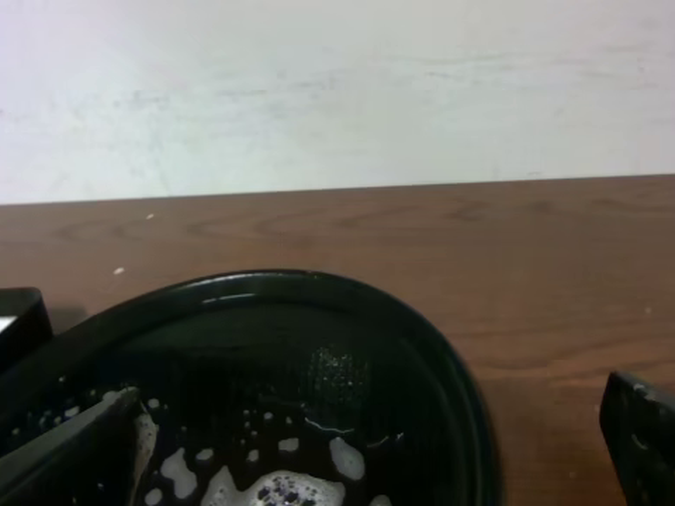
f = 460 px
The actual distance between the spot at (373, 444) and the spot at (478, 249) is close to 25 centimetres.
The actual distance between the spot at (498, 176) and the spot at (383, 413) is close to 40 centimetres.
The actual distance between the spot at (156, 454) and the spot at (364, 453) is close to 13 centimetres.
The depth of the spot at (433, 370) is 30 centimetres.
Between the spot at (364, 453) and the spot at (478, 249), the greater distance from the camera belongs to the spot at (478, 249).
